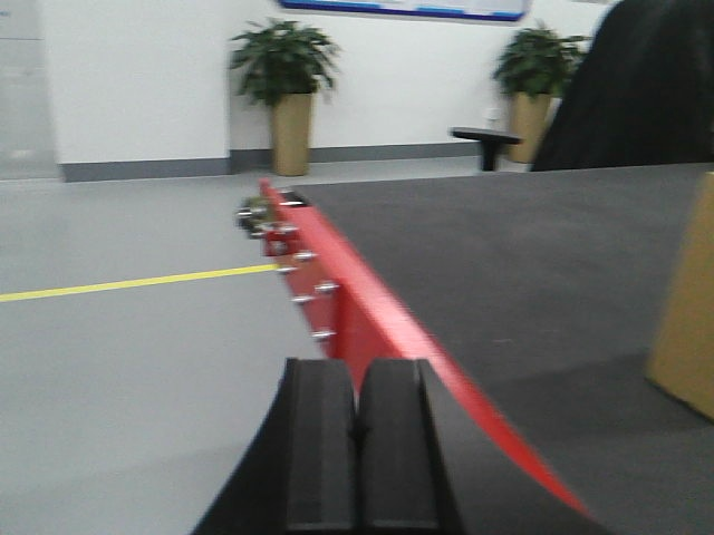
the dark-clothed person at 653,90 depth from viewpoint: 54.1 inches
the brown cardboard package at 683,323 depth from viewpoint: 15.9 inches
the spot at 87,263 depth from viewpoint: 99.9 inches
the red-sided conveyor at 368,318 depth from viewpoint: 19.6 inches
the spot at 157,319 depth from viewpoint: 80.7 inches
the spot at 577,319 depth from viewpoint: 21.4 inches
